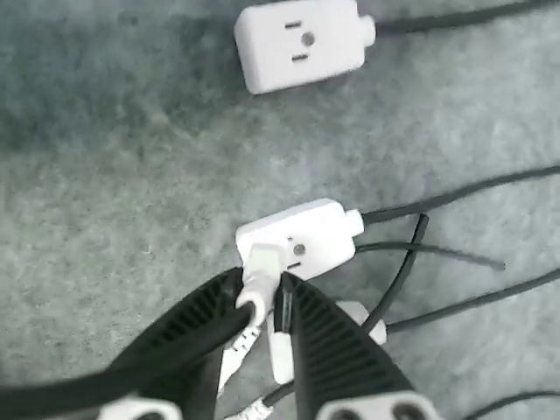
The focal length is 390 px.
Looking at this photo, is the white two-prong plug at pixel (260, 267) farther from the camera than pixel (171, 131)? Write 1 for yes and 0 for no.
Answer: 0
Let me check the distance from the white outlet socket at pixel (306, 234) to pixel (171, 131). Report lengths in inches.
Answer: 2.9in
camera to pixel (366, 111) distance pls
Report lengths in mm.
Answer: 188mm
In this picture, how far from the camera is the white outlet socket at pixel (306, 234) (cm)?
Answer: 17.0cm
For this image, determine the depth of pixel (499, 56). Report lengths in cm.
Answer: 19.8cm
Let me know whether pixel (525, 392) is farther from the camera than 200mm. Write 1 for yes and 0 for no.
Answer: 1
